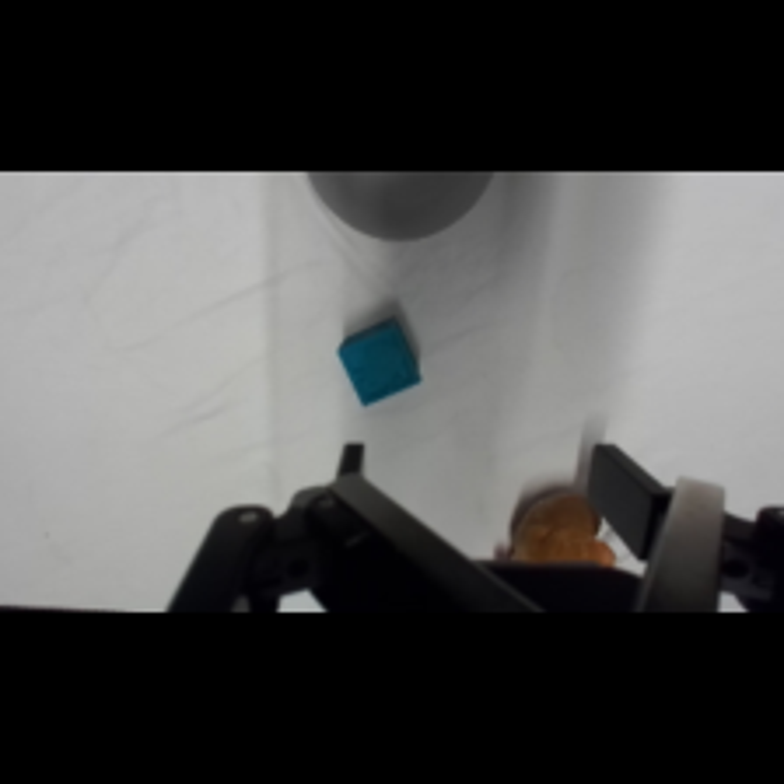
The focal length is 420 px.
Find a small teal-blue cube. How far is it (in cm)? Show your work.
Position in the image: (379, 362)
Edge pixels: (348, 377), (411, 346)
Size in pixels = sqrt((411 - 348)^2 + (377 - 346)^2) = 70 px
True size ≈ 6.1 cm
Depth = focal length * true size / size in pixels = 420 * 6.1 / 70 = 36.6 cm
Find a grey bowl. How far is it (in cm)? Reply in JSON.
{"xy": [400, 197], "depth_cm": 36.2}
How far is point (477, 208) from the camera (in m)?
0.37
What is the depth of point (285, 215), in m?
0.37
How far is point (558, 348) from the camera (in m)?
0.40
